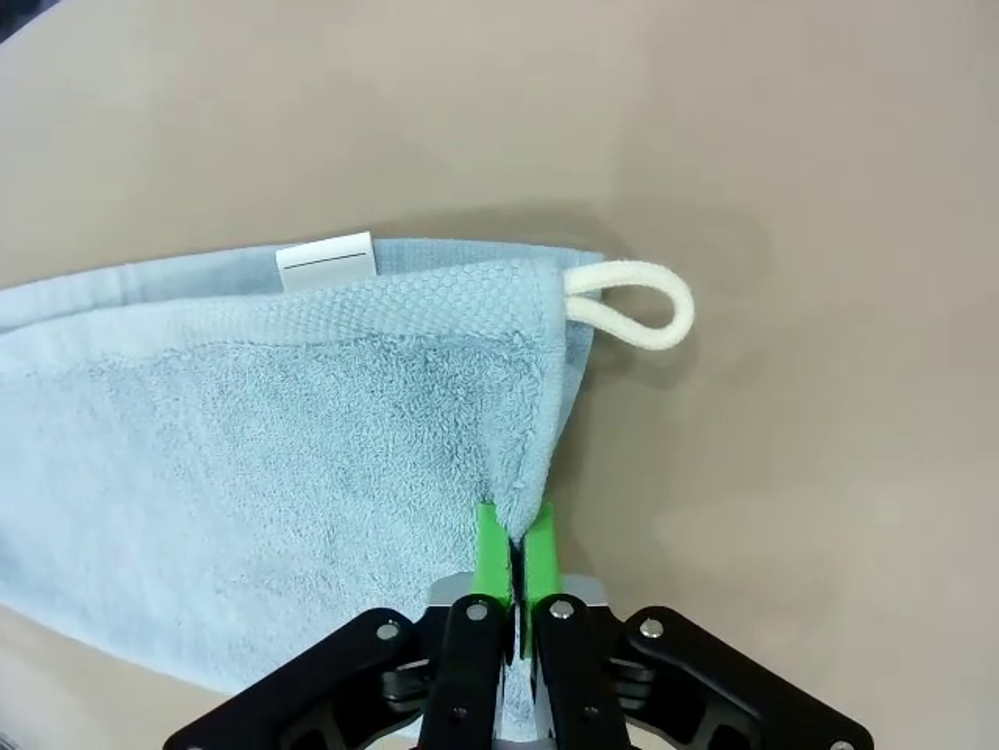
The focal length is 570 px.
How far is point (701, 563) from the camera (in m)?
0.16
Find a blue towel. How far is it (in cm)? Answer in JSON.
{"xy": [244, 464], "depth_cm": 16.1}
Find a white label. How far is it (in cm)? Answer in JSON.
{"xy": [323, 264], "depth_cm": 15.3}
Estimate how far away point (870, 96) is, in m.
0.12
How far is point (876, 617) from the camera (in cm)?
15.9
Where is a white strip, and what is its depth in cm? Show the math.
Position in the image: (612, 274)
Endpoints: (629, 261), (629, 342)
Size in the image = 342 - 261 = 81 px
Physical size: about 1.9 cm
Distance = focal length * physical size / size in the image = 570 * 1.9 / 81 = 13.4 cm
